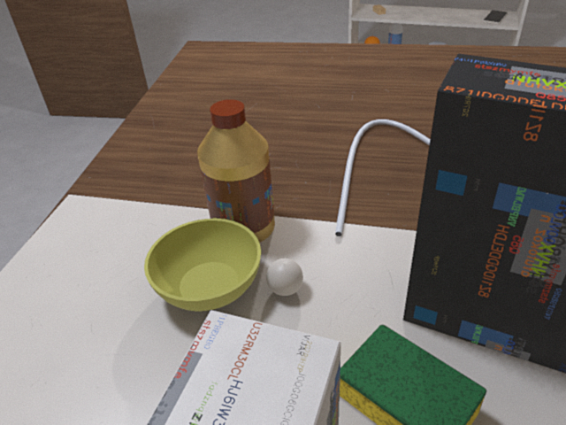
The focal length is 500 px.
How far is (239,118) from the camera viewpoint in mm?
435

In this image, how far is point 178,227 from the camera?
471 mm

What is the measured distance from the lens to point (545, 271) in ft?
1.075

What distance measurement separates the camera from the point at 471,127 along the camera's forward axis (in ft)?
0.955

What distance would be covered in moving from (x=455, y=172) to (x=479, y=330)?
14.5 cm

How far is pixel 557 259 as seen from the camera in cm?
31.8

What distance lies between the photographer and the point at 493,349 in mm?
393

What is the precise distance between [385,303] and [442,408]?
12.1 cm

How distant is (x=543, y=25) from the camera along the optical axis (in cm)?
251.0

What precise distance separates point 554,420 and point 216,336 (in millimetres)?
267

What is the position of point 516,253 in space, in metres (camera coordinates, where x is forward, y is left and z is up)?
(0.329, -0.155, -0.027)

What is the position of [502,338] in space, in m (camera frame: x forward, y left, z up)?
(0.382, -0.169, -0.097)

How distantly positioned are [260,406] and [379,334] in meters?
0.194

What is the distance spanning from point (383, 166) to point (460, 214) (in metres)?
0.271

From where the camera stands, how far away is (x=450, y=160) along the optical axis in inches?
12.22

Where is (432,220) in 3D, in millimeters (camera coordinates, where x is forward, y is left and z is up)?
(345, -103, -6)

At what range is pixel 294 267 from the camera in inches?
17.11
